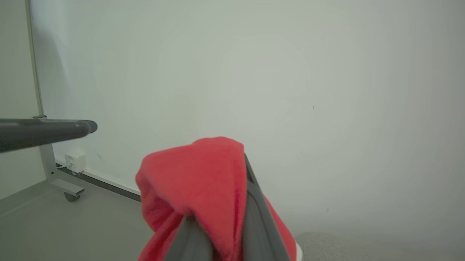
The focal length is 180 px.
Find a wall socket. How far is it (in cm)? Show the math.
Location: (74, 161)
Endpoints: (75, 150), (75, 172)
Size in pixels = 172 − 150 = 22 px
Physical size ≈ 11.1 cm
Depth = focal length × physical size / size in pixels = 180 × 11.1 / 22 = 90.8 cm
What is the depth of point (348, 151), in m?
0.545
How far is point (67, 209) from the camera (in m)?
0.756
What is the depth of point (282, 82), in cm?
54.2
